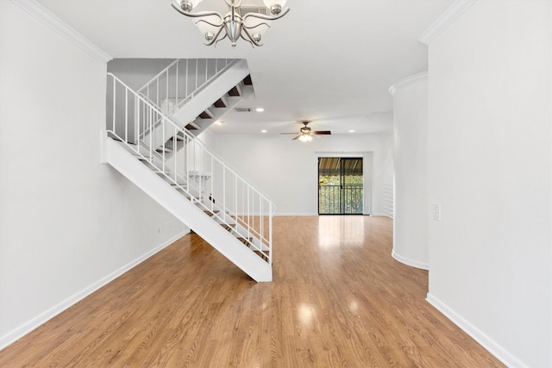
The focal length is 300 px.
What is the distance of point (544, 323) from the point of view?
1.65 meters

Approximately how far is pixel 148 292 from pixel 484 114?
3.44m

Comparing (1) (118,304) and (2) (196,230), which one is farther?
(2) (196,230)

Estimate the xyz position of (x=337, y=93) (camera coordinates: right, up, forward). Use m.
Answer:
(1.05, 1.54, 5.03)

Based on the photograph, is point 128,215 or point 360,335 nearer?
point 360,335

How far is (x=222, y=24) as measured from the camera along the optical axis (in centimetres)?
218

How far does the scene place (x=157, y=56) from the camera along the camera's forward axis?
3.47 meters

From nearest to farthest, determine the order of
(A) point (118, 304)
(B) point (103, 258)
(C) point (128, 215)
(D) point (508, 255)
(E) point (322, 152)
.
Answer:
1. (D) point (508, 255)
2. (A) point (118, 304)
3. (B) point (103, 258)
4. (C) point (128, 215)
5. (E) point (322, 152)

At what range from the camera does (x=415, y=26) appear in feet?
8.93

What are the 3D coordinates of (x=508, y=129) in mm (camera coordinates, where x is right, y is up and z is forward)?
(1504, 352, 1915)

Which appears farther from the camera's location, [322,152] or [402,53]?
[322,152]

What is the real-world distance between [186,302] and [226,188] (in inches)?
270

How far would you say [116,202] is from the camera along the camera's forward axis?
11.9 ft

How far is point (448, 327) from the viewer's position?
2.38 m

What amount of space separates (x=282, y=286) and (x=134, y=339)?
1.58m

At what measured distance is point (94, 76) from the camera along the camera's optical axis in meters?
3.24

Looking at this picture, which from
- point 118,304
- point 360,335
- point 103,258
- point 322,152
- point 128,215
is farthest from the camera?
point 322,152

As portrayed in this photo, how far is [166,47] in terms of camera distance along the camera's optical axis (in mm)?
3234

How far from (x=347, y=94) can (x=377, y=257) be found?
2.75 metres

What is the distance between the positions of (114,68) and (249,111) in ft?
8.62

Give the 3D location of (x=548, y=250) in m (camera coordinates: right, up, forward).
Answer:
(1.51, -0.37, 1.63)

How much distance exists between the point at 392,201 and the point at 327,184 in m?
2.13

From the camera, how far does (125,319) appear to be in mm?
2535
